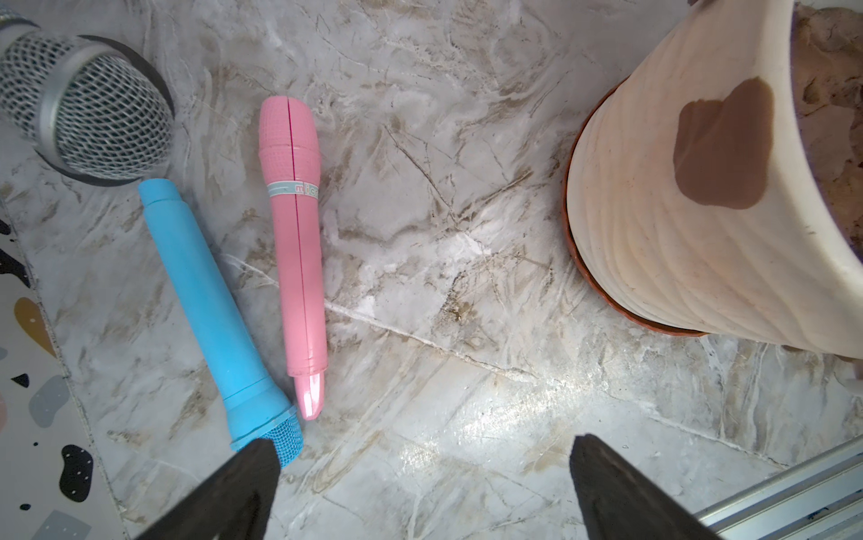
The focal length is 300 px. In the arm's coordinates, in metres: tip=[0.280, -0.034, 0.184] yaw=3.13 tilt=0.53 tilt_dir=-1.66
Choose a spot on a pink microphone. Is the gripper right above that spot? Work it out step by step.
Pink microphone: pixel (296, 243)
Going straight down, the gripper lands at: (417, 353)
Error right in the picture ≈ -0.094 m
Error up in the picture ≈ 0.086 m
Picture right, in the arm's axes = (cos(yaw), sin(yaw)) = (cos(3.13), sin(3.13)) = (-1.000, 0.012)
Picture up, in the arm's axes = (-sin(yaw), cos(yaw)) = (-0.012, -1.000)
Move = error right × picture right + error up × picture up = -0.094 × (-1.000, 0.012) + 0.086 × (-0.012, -1.000) = (0.093, -0.087) m
New position = tip + move = (0.280, -0.034) + (0.093, -0.087) = (0.373, -0.121) m
Distance to move = √(0.093² + (-0.087)²) = 0.127 m
Lined up (within 0.02 m)? 0.127 ≥ 0.02, so no
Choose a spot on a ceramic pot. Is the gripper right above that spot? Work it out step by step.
Ceramic pot: pixel (700, 280)
Going straight down, the gripper lands at: (417, 353)
Error right in the picture ≈ 0.140 m
Error up in the picture ≈ 0.053 m
Picture right, in the arm's axes = (cos(yaw), sin(yaw)) = (cos(3.13), sin(3.13)) = (-1.000, 0.012)
Picture up, in the arm's axes = (-sin(yaw), cos(yaw)) = (-0.012, -1.000)
Move = error right × picture right + error up × picture up = 0.140 × (-1.000, 0.012) + 0.053 × (-0.012, -1.000) = (-0.141, -0.051) m
New position = tip + move = (0.280, -0.034) + (-0.141, -0.051) = (0.139, -0.085) m
Distance to move = √((-0.141)² + (-0.051)²) = 0.150 m
Lined up (within 0.02 m)? 0.150 ≥ 0.02, so no
